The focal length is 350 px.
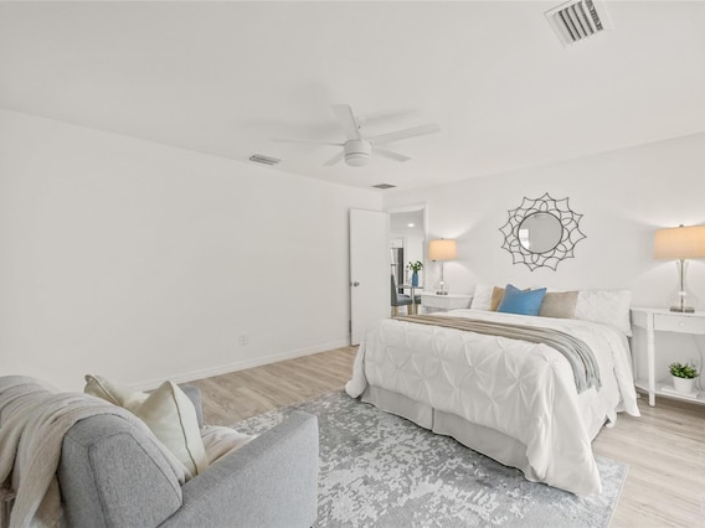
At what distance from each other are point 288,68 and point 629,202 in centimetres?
353

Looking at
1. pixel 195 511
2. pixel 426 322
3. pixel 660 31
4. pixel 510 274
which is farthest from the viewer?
pixel 510 274

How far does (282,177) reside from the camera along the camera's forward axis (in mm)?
4634

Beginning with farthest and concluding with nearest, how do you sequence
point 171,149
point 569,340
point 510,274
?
point 510,274 → point 171,149 → point 569,340

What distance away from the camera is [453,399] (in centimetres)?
242

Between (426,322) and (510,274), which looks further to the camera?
(510,274)

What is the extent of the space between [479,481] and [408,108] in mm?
2571

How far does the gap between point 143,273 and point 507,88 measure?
359cm

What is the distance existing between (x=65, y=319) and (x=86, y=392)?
2.34m

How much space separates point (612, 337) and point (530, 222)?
5.80ft

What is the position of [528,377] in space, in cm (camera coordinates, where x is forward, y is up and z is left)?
(207, -68, -105)

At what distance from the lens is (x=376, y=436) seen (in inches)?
102

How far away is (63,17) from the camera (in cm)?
185

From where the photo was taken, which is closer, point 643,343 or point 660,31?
point 660,31

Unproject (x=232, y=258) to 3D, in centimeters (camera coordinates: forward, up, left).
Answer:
(423, 6, 139)

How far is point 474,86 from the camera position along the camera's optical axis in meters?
2.38

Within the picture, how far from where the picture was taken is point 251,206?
14.3 ft

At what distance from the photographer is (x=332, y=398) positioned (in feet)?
10.9

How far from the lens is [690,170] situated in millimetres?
3156

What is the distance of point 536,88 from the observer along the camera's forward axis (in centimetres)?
239

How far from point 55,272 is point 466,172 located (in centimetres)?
447

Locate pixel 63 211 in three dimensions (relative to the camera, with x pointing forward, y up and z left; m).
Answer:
(3.17, 0.45, 2.47)

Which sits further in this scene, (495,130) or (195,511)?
(495,130)
